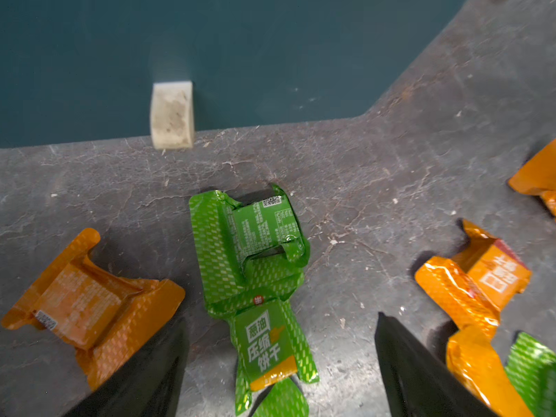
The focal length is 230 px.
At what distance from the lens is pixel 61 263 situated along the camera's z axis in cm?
14.7

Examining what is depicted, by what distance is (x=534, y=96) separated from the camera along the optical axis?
24.0cm

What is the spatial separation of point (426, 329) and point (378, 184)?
11.0cm

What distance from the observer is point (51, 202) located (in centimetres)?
16.6

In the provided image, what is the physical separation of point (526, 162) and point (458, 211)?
9.4cm

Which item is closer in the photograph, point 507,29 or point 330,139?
point 330,139

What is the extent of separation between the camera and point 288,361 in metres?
0.143

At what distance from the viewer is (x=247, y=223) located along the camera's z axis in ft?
0.535

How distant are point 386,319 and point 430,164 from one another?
6.68 inches

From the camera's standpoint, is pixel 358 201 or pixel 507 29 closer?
pixel 358 201

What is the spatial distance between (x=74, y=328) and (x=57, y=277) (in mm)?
31

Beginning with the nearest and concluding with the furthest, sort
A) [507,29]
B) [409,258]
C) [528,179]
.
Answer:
[409,258] → [528,179] → [507,29]

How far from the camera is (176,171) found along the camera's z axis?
0.593 ft

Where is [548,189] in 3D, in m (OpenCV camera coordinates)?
(0.239, -0.016, 0.205)

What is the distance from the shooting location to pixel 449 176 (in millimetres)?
207

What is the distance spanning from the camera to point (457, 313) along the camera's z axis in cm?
17.2

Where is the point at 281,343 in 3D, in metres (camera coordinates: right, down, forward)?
(0.002, 0.078, 0.146)

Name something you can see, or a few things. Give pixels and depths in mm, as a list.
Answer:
- orange cookie [85,299]: 140 mm
